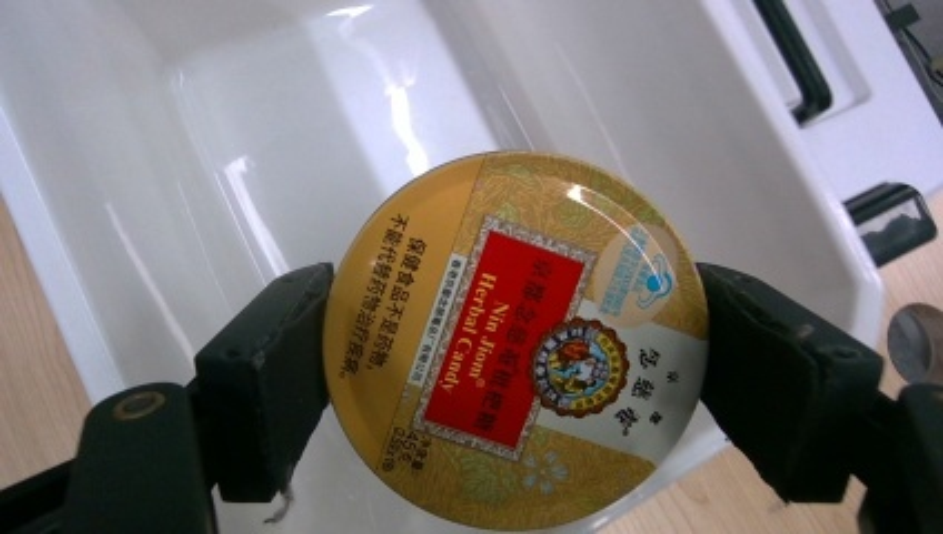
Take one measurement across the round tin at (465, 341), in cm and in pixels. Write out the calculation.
Actual span ≈ 5.8 cm
Edges: (325, 341), (706, 341)
Span in the image = 706 − 325 = 381 px
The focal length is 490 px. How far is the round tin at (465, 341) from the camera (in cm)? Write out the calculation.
Depth = focal length × actual span / span in the image = 490 × 5.8 / 381 = 7.5 cm
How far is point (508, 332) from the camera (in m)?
0.073
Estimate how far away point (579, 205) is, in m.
0.071
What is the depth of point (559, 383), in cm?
7.4
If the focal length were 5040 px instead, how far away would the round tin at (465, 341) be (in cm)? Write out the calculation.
Depth = focal length × actual span / span in the image = 5040 × 5.8 / 381 = 76.7 cm
